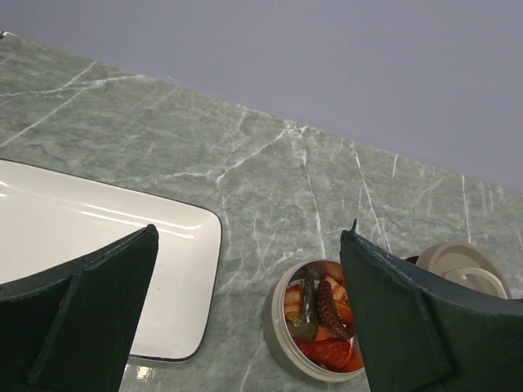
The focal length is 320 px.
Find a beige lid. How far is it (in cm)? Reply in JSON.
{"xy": [458, 261], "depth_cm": 34.3}
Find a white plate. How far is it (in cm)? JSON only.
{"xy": [60, 216], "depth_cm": 30.9}
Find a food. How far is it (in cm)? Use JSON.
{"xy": [325, 343], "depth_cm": 30.7}
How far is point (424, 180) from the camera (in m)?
0.56
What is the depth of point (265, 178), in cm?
44.3
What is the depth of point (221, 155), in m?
0.44
